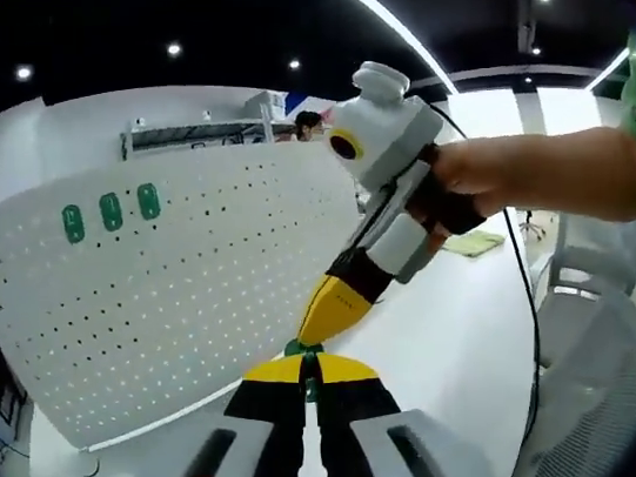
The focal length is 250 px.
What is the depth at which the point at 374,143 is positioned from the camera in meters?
0.148

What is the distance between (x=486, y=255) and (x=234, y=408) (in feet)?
2.788

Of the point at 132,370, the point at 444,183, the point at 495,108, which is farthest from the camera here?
the point at 495,108

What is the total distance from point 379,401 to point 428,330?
422 mm

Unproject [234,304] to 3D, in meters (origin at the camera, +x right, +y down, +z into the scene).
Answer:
(-0.124, 0.100, 0.349)

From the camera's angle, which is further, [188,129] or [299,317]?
[188,129]

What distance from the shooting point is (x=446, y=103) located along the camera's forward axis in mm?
4515

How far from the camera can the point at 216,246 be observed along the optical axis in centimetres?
32.6

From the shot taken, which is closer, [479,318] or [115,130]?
[479,318]

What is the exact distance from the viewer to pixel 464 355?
1.075 feet

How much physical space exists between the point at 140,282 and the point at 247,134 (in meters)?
3.122

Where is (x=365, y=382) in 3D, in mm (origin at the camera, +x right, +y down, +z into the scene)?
(18, 52, 78)

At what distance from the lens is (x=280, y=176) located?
40.2cm

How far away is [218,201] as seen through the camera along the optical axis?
0.324 metres

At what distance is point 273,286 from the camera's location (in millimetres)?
402

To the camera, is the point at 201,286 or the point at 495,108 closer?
the point at 201,286

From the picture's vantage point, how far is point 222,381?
33.1cm

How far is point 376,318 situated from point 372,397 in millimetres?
462

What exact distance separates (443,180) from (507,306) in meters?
0.464

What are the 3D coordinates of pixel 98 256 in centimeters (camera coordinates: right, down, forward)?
(-25.4, 2.1, 20.4)

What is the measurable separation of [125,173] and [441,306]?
0.615 metres

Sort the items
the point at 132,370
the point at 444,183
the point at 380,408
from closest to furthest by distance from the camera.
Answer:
the point at 380,408, the point at 444,183, the point at 132,370

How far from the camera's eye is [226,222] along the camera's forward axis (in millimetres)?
335
